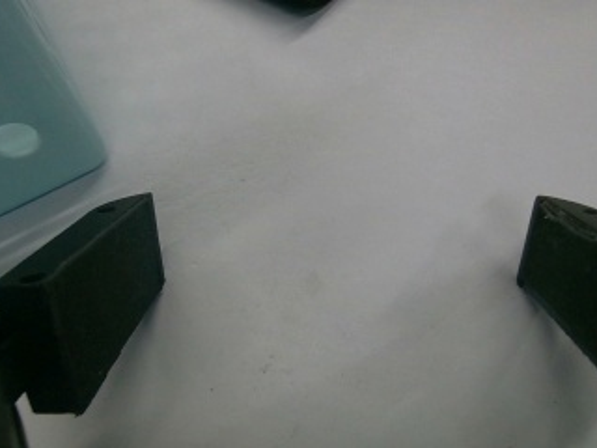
Question: Depth to the surface at (495, 62), please. Answer in a sentence.
Answer: I'd say 0.13 m.

Question: From where this photo was taken, how far away is the surface at (55, 389)? Tell me briefly.
Answer: About 0.06 m.

Question: The surface at (463, 32) and the surface at (586, 182): which of them is farther from the lens? Answer in a sentence.
Answer: The surface at (463, 32) is further.

Question: does the camera sit more than 0.047 m from the surface at (258, 316)
Write 1 for yes and 0 for no.
Answer: 1

Question: What is the distance between the camera and the surface at (364, 320)? Answer in a sentence.
Answer: Its depth is about 0.10 m.

Question: Could you estimate how far the surface at (323, 159) is from the camera? Tell me briefly.
Answer: Approximately 0.12 m.

